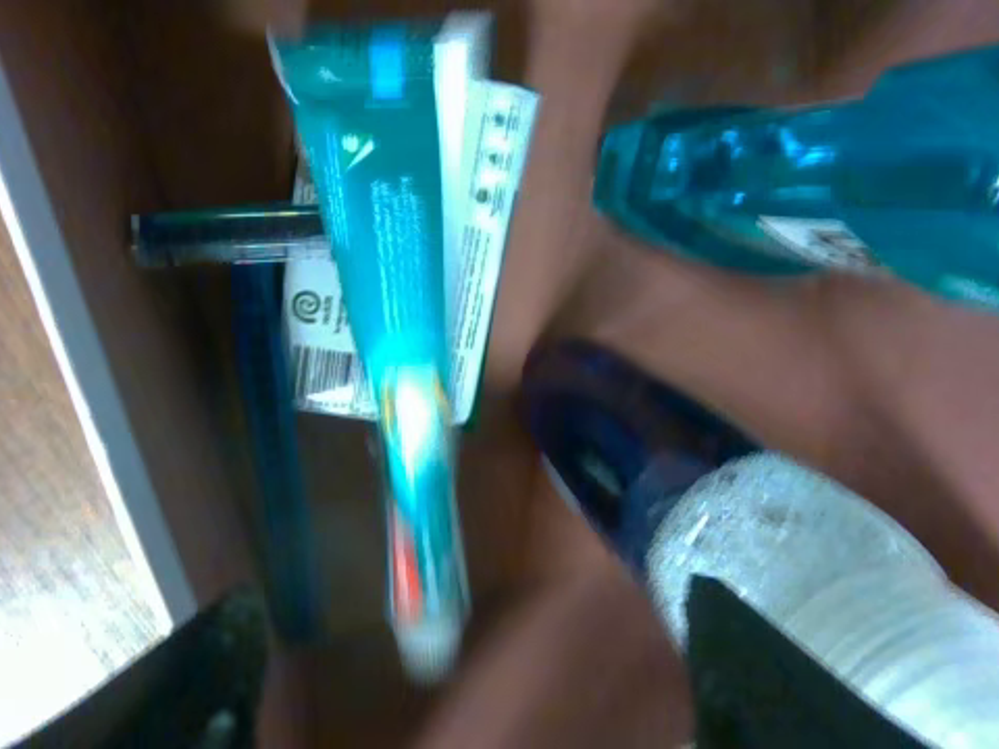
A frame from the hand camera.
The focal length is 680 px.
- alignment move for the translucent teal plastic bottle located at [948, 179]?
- 6.7 cm right and 5.7 cm up
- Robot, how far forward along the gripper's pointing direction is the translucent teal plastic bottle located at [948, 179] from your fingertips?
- 2.2 cm
